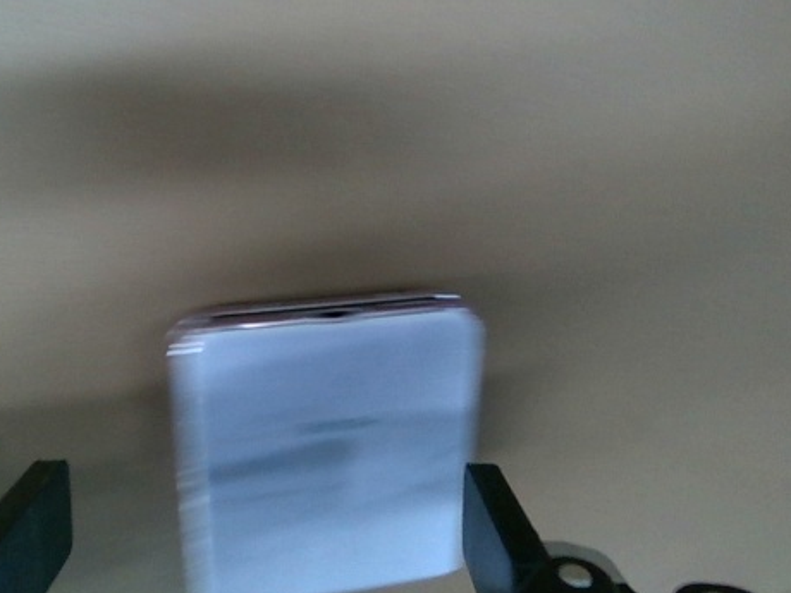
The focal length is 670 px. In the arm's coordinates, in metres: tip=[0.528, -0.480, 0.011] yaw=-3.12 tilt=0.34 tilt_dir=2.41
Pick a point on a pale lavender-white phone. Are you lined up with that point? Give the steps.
Pale lavender-white phone: pixel (331, 468)
Where the gripper would land: (267, 477)
Error right in the image ≈ 0.015 m
Error up in the image ≈ 0.002 m
Image right, in the arm's axes = (cos(yaw), sin(yaw)) = (cos(-3.12), sin(-3.12)) = (-1.000, -0.022)
Image up, in the arm's axes = (-sin(yaw), cos(yaw)) = (0.022, -1.000)
Move = error right × image right + error up × image up = 0.015 × (-1.000, -0.022) + 0.002 × (0.022, -1.000) = (-0.015, -0.002) m
Target = tip + move = (0.528, -0.480) + (-0.015, -0.002) = (0.513, -0.482) m
Distance to move = √((-0.015)² + (-0.002)²) = 0.015 m
Lined up (within 0.02 m)? 0.015 < 0.02, so yes
